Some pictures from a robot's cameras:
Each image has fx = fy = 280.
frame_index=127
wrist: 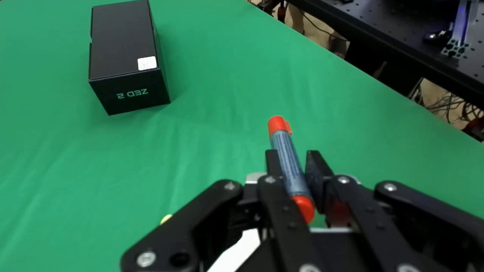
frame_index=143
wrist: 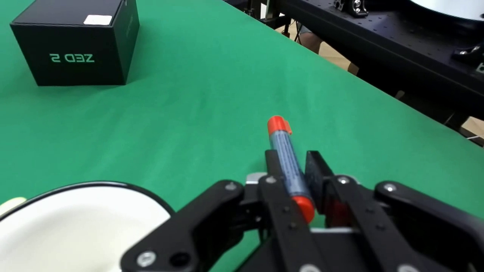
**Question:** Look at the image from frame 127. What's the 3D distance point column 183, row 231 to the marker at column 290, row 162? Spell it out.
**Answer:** Nine centimetres

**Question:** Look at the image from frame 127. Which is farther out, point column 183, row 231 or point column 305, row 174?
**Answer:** Point column 305, row 174

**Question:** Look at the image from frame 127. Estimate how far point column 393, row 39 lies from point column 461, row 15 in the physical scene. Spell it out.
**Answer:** Twelve centimetres

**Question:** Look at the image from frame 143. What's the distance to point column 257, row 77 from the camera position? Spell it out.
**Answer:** Forty centimetres

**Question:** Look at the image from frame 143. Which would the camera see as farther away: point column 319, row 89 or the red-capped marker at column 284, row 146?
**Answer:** Point column 319, row 89

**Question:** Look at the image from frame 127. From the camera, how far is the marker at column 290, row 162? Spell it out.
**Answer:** Seventeen centimetres

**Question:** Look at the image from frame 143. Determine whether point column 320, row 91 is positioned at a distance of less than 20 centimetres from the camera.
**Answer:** Nope

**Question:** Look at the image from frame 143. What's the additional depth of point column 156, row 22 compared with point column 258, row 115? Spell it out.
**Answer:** Eighteen centimetres

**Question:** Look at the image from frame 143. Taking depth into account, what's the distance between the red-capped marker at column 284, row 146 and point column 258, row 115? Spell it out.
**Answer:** Fourteen centimetres

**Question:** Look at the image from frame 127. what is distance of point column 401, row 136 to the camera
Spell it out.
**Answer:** Forty-two centimetres

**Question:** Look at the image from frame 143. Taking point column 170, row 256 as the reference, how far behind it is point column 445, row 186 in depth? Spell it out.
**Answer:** Nineteen centimetres

